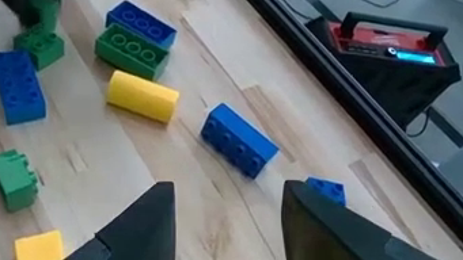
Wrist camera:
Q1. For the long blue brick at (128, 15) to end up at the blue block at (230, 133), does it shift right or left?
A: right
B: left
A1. A

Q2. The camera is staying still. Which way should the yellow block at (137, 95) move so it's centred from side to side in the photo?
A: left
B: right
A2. B

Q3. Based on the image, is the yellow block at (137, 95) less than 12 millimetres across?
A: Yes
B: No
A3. B

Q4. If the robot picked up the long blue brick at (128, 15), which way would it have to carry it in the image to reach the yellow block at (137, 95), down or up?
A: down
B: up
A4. A

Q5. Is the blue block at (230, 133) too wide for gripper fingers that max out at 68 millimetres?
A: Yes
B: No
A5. B

